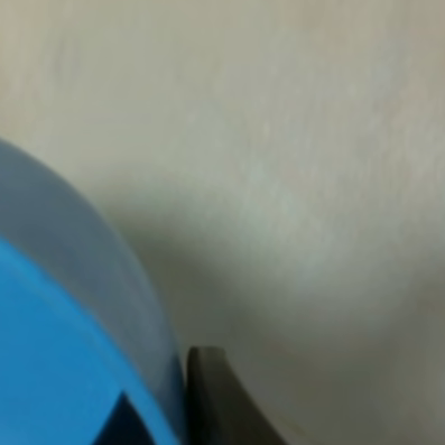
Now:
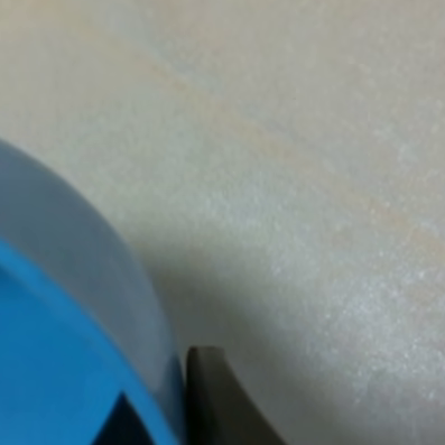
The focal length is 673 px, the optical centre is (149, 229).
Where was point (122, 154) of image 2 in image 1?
hidden
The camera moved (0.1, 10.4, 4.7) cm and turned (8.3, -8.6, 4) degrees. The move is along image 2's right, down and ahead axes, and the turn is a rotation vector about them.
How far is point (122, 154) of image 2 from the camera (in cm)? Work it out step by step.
In image 1: hidden, so can't triangulate
Estimated depth ≈ 21.0 cm
